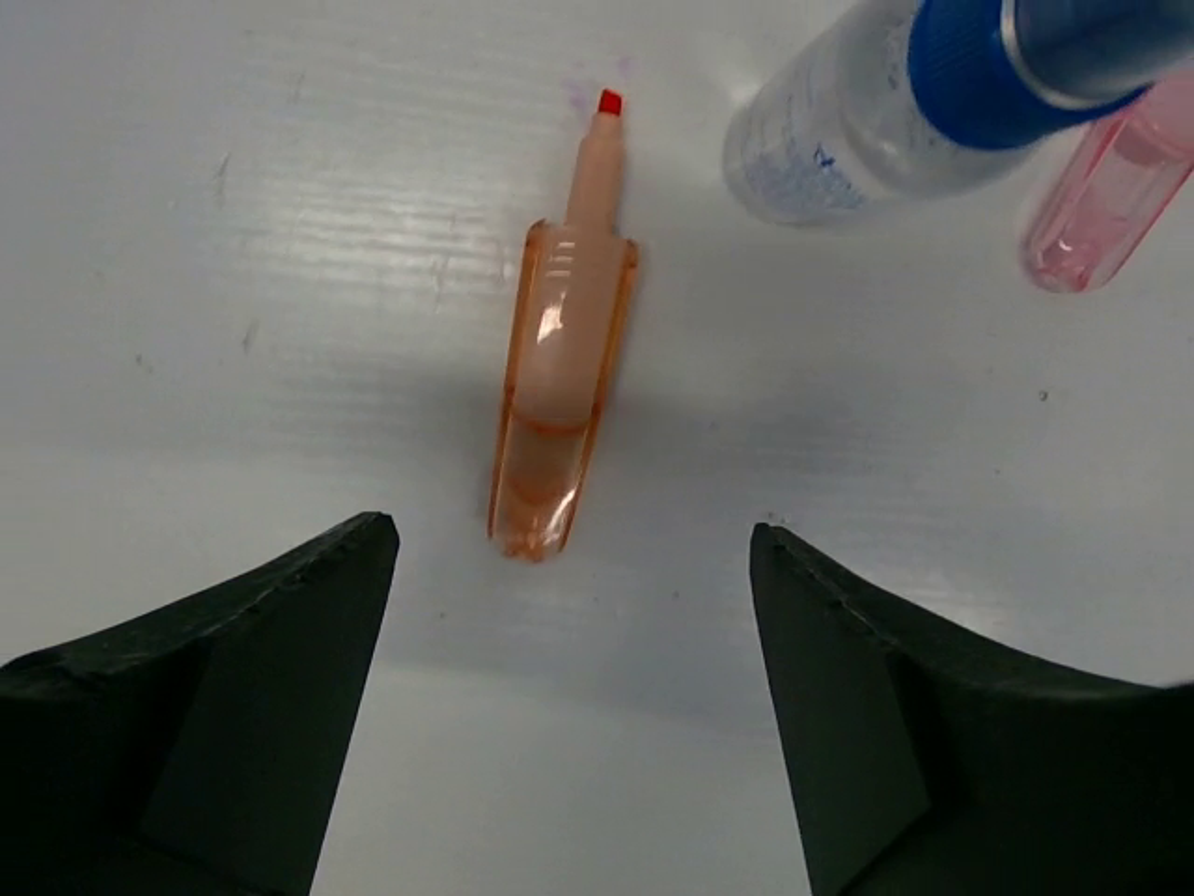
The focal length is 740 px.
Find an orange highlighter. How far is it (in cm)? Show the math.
Pixel: (562, 400)
Opposite edges: (531, 558), (609, 93)
Apparent size = √((609 - 531)² + (558 - 93)²) = 471 px
Real size ≈ 11.4 cm
Distance from the camera = focal length × real size / apparent size = 740 × 11.4 / 471 = 17.9 cm
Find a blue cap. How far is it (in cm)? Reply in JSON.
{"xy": [961, 75], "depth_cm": 8.2}
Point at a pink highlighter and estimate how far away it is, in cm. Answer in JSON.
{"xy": [1109, 195], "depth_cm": 17.4}
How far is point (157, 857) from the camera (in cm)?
7.6
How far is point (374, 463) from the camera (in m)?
0.19
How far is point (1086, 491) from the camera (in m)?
0.20
